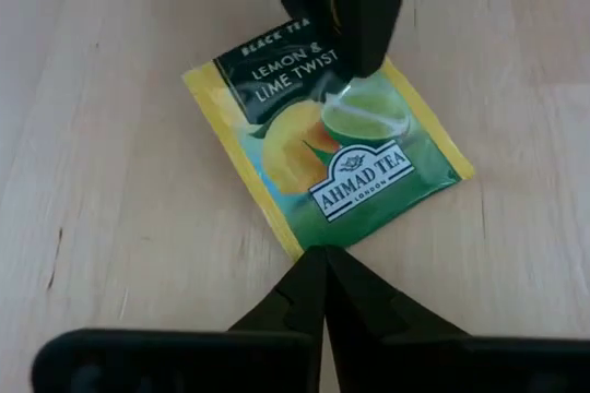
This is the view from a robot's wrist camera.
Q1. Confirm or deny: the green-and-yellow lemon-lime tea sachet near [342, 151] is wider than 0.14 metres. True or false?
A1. False

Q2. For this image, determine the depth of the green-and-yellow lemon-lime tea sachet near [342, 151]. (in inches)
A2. ~5 inches

